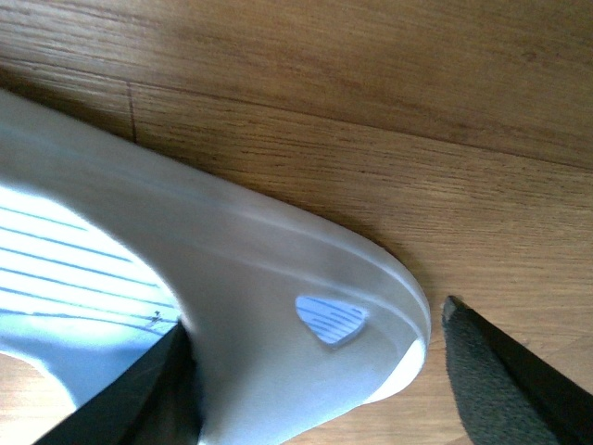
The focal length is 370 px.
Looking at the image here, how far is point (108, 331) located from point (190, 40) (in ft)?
0.288

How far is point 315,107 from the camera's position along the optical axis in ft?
0.281

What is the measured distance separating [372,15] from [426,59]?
1.6cm

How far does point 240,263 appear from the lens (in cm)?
9.7

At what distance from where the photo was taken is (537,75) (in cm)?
8.2

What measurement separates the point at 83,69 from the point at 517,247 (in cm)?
14.0

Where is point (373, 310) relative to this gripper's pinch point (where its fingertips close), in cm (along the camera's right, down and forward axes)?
(1.7, 0.6, 2.0)

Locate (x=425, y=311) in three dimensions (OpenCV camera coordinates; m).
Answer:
(0.049, 0.032, 0.139)

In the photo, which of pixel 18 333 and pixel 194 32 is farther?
pixel 18 333

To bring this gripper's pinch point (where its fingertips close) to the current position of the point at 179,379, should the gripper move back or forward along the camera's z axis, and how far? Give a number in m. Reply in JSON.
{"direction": "back", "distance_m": 0.030}

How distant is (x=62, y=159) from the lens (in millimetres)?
79

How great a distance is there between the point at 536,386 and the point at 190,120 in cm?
9.0

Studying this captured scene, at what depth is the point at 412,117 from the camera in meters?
0.089

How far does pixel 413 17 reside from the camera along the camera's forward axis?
0.072 meters

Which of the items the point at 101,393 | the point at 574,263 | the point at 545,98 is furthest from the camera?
the point at 574,263

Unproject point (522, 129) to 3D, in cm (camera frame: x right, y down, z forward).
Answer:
(5.7, -2.5, 9.3)

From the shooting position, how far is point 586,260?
14.0 centimetres

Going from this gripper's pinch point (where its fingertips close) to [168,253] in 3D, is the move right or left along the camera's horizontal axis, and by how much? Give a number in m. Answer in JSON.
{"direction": "left", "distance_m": 0.040}

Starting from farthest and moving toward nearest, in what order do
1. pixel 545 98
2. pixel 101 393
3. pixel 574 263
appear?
pixel 574 263 > pixel 545 98 > pixel 101 393

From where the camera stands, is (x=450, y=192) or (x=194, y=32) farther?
(x=450, y=192)

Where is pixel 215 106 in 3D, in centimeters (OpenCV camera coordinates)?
(-1.8, -2.8, 8.4)

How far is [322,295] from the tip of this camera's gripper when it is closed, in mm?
9

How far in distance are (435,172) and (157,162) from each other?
7.3cm

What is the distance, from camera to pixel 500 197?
0.365 ft

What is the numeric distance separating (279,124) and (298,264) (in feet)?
0.127

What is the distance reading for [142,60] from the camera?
76 millimetres

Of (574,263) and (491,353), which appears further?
(574,263)
